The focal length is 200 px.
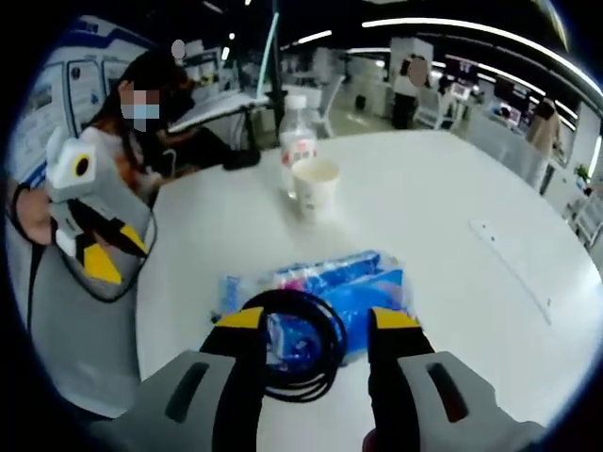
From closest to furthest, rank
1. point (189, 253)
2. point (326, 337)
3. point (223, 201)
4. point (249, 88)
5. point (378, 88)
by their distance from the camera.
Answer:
point (326, 337) < point (189, 253) < point (223, 201) < point (249, 88) < point (378, 88)

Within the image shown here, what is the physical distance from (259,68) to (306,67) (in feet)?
13.432

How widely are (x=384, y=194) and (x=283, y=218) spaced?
0.631 ft

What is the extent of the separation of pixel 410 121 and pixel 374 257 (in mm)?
3354

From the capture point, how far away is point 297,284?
0.207m

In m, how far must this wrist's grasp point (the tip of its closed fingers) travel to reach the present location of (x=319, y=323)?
0.028

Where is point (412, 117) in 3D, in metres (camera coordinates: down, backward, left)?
(-1.528, -2.383, -1.495)

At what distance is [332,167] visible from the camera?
0.904ft

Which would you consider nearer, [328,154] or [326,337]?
[326,337]

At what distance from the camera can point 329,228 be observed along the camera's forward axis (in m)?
0.297

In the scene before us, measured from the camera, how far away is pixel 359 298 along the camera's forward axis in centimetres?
17.9

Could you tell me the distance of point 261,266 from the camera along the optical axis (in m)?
0.249

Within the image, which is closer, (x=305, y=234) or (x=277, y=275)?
(x=277, y=275)

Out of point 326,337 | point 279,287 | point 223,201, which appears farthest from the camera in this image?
point 223,201

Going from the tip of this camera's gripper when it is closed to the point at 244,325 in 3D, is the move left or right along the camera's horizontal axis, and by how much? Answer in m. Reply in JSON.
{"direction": "left", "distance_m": 0.043}

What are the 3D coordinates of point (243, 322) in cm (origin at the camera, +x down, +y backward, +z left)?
(5.0, -8.6, 3.3)

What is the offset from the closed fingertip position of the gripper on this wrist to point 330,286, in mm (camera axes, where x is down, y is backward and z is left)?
(8, -58, -8)

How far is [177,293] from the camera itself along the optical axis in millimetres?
215

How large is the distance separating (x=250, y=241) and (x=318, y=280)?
0.126 m

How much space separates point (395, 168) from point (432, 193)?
0.113m

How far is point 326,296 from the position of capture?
0.585ft

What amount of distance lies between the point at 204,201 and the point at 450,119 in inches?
120.50

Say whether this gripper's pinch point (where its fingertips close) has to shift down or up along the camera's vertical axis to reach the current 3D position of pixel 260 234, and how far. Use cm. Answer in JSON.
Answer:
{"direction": "up", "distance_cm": 3.6}

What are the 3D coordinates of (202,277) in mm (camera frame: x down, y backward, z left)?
(77, -236, 147)

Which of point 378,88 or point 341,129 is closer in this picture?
point 341,129

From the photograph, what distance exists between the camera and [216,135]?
4.696 feet

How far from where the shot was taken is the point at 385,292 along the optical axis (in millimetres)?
178
